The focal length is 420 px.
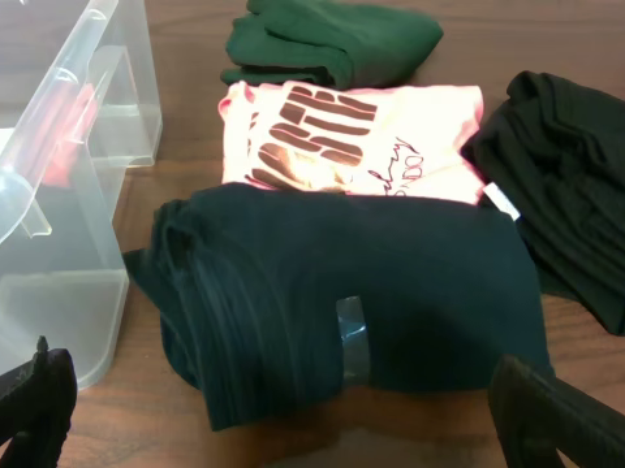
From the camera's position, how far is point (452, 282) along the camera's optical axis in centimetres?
20.7

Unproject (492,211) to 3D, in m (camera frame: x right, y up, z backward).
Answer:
(0.099, 0.013, -0.241)

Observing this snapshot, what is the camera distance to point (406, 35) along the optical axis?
1.175 feet

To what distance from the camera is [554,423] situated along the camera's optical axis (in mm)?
78

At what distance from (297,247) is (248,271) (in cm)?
2.8

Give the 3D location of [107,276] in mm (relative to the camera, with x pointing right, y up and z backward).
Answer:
(-118, -24, -235)

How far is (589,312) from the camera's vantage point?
24.8 centimetres

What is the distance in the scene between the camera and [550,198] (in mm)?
254

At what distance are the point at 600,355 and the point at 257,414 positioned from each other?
0.599ft

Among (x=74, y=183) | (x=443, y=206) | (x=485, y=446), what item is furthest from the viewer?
(x=443, y=206)

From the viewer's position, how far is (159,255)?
0.735ft

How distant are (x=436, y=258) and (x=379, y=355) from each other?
2.19 inches

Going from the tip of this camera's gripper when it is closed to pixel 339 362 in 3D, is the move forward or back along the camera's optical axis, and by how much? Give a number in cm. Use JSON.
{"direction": "forward", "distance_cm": 10.0}

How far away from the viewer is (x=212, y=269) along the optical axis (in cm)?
21.2

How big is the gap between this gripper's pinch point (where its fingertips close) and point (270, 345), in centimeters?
10.1

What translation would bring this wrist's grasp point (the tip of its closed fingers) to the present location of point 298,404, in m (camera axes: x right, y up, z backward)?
(0.001, -0.043, -0.097)

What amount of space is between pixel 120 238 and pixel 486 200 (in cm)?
23.1

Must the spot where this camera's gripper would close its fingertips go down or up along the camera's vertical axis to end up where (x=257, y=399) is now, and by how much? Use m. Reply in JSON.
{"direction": "down", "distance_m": 0.041}

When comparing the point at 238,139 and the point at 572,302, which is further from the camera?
the point at 238,139

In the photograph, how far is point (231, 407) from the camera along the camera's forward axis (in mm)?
188

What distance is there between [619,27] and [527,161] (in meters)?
0.339

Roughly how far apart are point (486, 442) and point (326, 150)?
0.601 feet

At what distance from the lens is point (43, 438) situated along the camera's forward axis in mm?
80

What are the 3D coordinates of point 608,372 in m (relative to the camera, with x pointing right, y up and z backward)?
(0.152, -0.071, -0.227)

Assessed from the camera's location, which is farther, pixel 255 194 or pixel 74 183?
pixel 255 194

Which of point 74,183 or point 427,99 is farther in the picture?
point 427,99

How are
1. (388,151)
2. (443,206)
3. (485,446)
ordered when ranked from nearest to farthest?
(485,446) < (443,206) < (388,151)
